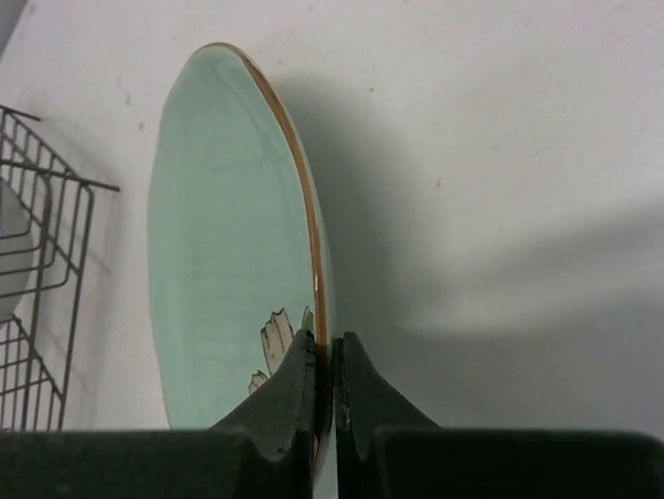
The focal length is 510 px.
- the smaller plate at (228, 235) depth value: 0.235 m
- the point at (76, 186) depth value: 0.393 m
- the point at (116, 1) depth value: 0.341 m
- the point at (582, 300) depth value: 0.144 m
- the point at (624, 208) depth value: 0.136 m
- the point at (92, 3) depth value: 0.365 m
